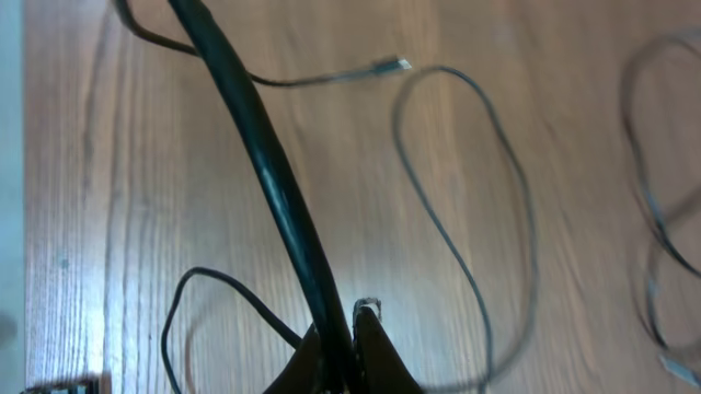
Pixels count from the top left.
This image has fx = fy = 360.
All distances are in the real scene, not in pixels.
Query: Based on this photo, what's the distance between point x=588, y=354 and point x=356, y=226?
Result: 28.9 cm
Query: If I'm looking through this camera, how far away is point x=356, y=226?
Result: 36.6 cm
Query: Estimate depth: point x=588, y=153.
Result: 41.4 cm
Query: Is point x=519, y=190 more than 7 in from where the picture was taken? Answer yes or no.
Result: yes
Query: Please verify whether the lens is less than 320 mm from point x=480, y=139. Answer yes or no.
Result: no
